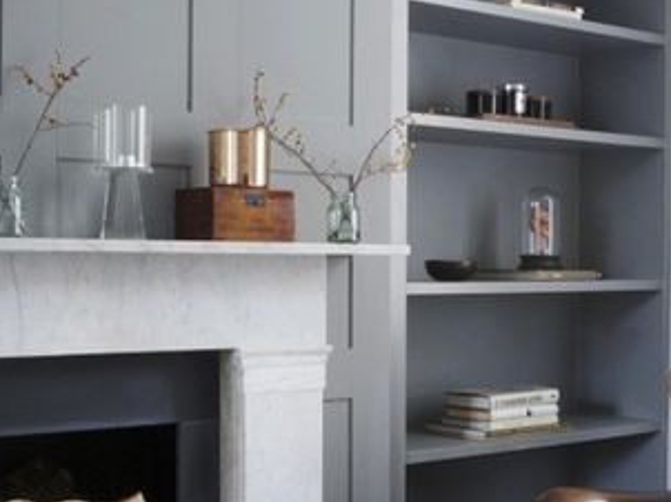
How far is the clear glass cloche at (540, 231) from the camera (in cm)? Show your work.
Edge pixels: (541, 190), (541, 270)
Actual size ~ 22.9 cm
Size in pixels = 270 - 190 = 80 px
Focal length ~ 1320 px
Depth = focal length * actual size / size in pixels = 1320 * 22.9 / 80 = 377.8 cm
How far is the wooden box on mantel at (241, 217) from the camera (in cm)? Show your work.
Edge pixels: (173, 213), (296, 215)
Actual size ~ 24.6 cm
Size in pixels = sqrt((296 - 173)**2 + (215 - 213)**2) = 123 px
Depth = focal length * actual size / size in pixels = 1320 * 24.6 / 123 = 264.0 cm
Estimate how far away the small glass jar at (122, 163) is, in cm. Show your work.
Edge pixels: (122, 104), (122, 239)
Actual size ~ 25.9 cm
Size in pixels = 239 - 104 = 135 px
Depth = focal length * actual size / size in pixels = 1320 * 25.9 / 135 = 253.2 cm
